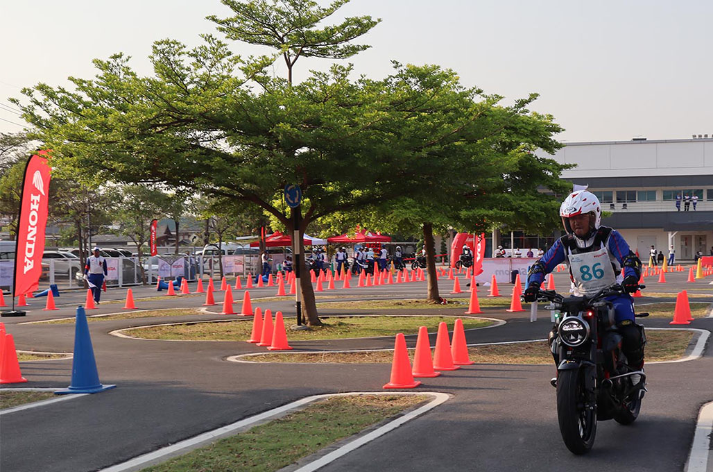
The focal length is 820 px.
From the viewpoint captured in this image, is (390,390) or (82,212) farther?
(82,212)

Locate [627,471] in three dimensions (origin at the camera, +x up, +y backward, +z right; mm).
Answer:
(-1658, -5770, 1907)

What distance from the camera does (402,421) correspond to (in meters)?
7.68

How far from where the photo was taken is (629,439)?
6773 mm

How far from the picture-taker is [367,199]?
18484 millimetres

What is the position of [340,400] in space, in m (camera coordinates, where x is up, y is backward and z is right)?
(-1.81, -9.02, -0.18)

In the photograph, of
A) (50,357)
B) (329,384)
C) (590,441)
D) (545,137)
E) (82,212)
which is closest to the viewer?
(590,441)

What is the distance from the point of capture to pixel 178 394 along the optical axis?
9.73 m

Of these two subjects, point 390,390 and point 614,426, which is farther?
point 390,390

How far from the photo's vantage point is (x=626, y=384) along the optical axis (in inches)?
270

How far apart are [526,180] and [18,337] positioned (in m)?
14.7

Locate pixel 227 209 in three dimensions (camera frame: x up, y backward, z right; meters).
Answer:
(0.64, -20.03, -3.15)

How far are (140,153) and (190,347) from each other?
12.7 feet

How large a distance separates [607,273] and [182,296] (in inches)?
1024

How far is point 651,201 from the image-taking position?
79125 millimetres

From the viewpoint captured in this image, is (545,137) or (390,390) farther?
(545,137)

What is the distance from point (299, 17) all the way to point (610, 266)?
1209cm

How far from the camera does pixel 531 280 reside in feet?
23.2

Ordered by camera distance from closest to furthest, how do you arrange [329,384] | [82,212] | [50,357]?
[329,384] → [50,357] → [82,212]

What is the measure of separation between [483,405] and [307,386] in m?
2.55

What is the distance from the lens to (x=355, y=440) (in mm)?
6977

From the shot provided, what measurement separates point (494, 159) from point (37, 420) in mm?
12241

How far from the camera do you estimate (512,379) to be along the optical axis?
1023 cm
